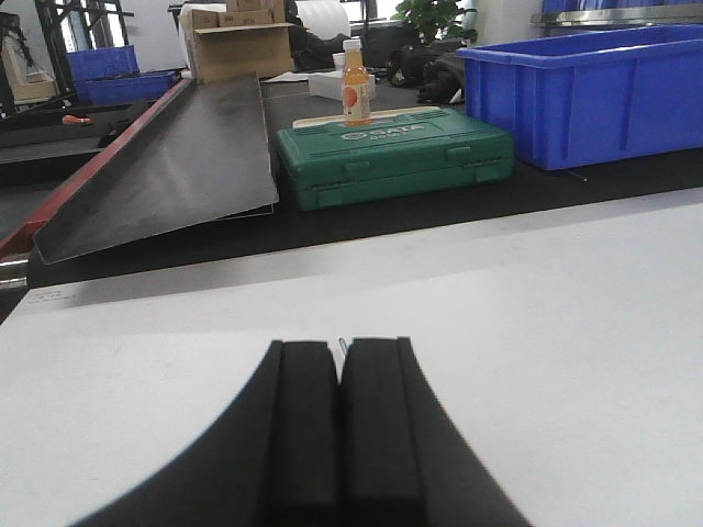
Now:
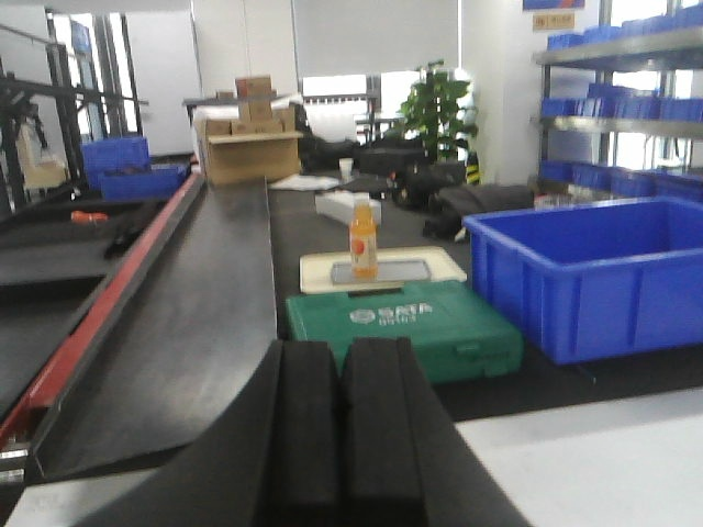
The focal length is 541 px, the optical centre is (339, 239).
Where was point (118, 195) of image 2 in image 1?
[108, 101]
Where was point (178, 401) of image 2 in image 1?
[173, 208]
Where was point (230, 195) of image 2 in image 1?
[221, 88]
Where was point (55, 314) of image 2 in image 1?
[52, 188]
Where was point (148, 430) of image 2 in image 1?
[145, 227]
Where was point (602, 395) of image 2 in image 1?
[592, 194]
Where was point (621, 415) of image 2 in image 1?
[610, 207]
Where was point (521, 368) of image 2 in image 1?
[512, 176]
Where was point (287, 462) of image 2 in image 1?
on the gripper
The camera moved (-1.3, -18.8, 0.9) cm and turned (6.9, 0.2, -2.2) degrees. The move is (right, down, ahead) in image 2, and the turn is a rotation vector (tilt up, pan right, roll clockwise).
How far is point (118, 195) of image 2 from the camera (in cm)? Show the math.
Match in image 1: (108, 101)
Lens distortion: small
Corrected for the turn = (108, 101) rotated by (-6.9, -0.2, 2.2) degrees = (115, 160)
Shift in y = 160 - 195 = -35 px
Pixels from centre = 160 - 239 = -79 px
Depth = (focal length · move down - pixels from centre · move ahead) / shift = (541 · (-18.8) - (-79) · 0.9) / (-35) = (-10170.8 - (-71.1)) / (-35) = -10099.7 / (-35) = 288.6 cm
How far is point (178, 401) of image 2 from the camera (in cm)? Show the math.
Match in image 1: (173, 208)
Lens distortion: small
Corrected for the turn = (173, 208) rotated by (-6.9, -0.2, 2.2) degrees = (171, 267)
Shift in y = 267 - 401 = -134 px
Pixels from centre = 267 - 239 = 28 px
Depth = (focal length · move down - pixels from centre · move ahead) / shift = (541 · (-18.8) - 28 · 0.9) / (-134) = (-10170.8 - 25.2) / (-134) = -10196 / (-134) = 76.1 cm
